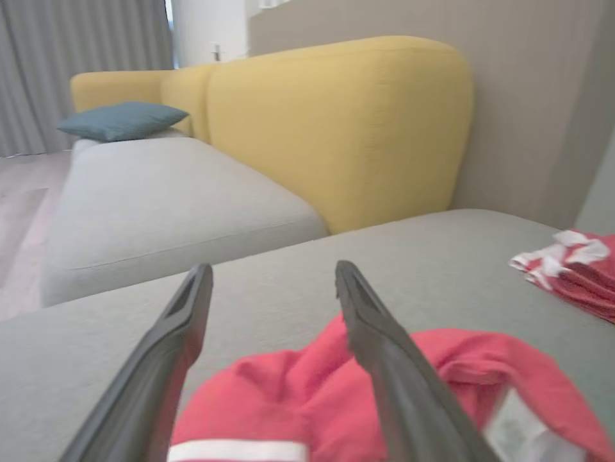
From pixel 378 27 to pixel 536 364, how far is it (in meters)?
1.018

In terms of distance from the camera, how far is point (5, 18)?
7.675 ft

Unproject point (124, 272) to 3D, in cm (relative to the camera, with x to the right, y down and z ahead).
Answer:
(-30.9, 7.0, 49.4)

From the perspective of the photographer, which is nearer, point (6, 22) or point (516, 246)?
point (516, 246)

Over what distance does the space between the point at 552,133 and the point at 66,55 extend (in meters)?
3.682

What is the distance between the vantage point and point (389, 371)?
0.229 ft

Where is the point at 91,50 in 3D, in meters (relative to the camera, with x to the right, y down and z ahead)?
(-2.043, -1.729, 2.769)

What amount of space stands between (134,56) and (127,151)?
2581mm

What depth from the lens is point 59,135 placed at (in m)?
2.843

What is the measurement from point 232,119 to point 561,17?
95.9 cm

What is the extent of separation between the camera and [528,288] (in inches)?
15.31

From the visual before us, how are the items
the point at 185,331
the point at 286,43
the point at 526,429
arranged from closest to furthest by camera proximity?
the point at 185,331
the point at 526,429
the point at 286,43

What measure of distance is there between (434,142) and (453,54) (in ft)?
0.568

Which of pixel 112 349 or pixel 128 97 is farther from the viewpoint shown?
pixel 128 97

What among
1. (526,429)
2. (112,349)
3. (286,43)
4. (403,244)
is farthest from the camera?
(286,43)

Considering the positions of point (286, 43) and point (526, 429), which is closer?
point (526, 429)

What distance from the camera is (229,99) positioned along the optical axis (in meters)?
1.197

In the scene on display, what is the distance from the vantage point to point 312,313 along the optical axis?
321mm

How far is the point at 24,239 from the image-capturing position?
1.220 m

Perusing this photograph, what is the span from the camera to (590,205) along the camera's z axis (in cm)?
79.9

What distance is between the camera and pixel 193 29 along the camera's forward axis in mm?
2413

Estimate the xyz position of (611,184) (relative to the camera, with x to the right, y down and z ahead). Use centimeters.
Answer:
(69.3, -10.6, 76.4)

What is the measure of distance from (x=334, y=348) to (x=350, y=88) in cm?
56.7
